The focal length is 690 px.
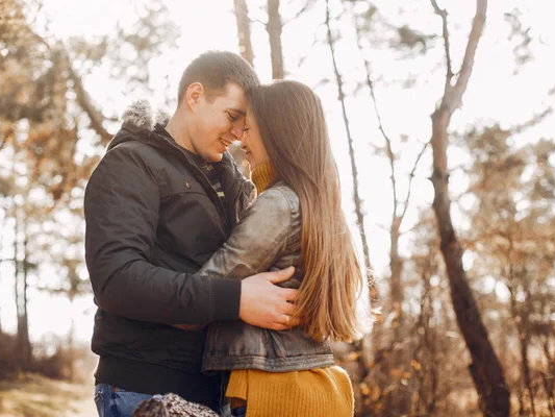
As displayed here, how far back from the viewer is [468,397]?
12119mm

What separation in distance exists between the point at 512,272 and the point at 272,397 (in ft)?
22.2

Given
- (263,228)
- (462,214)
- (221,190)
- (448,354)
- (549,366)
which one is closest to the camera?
(263,228)

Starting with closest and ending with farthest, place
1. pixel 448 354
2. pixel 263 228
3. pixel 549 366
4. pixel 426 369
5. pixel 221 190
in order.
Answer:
1. pixel 263 228
2. pixel 221 190
3. pixel 549 366
4. pixel 426 369
5. pixel 448 354

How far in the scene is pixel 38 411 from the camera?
14.3m

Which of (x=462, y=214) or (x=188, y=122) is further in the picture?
(x=462, y=214)

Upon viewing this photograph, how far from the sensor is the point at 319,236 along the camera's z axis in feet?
8.33

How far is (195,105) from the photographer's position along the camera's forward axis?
302cm

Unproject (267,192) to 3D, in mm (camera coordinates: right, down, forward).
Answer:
(-39, -60, 2582)

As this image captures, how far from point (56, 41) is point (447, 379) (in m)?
8.74

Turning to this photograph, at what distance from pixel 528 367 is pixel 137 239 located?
609 cm

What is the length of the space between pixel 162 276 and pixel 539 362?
5.44 metres

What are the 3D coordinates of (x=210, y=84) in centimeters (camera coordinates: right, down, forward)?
(-29, -54, 301)

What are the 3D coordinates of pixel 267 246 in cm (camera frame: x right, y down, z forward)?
(-4, 14, 248)

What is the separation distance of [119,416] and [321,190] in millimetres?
1110

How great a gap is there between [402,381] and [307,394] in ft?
19.3

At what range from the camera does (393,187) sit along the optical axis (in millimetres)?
10119

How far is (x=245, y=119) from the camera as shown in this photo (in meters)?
2.97

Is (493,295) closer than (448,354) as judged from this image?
No

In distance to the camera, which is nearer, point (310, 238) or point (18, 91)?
point (310, 238)

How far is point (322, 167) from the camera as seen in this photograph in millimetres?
2705

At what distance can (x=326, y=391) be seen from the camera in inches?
98.4

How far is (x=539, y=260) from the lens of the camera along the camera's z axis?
11669mm
